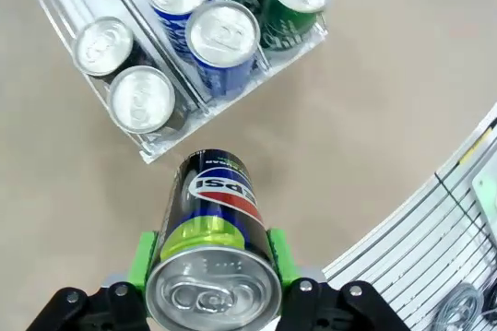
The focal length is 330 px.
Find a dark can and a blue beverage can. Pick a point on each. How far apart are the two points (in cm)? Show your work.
Dark can: at (105, 49), depth ~ 24.9 cm
Blue beverage can: at (222, 28), depth ~ 22.7 cm
Gap in the image plane ~ 9.3 cm
Depth gap = 24.9 - 22.7 = 2.2 cm
Total distance = sqrt(gap in the image plane**2 + depth gap**2) = sqrt(9.3**2 + 2.2**2) = 9.6 cm
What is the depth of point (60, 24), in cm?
38.2
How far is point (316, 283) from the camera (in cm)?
10.3
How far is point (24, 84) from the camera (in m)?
0.381
